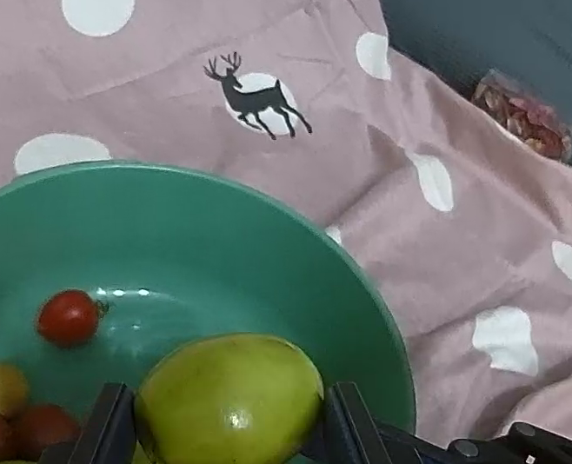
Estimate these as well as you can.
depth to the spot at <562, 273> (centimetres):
46.0
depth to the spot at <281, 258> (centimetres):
25.8
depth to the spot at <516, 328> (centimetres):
36.2
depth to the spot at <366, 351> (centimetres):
22.6
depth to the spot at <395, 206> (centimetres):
41.1
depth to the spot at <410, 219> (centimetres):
42.1
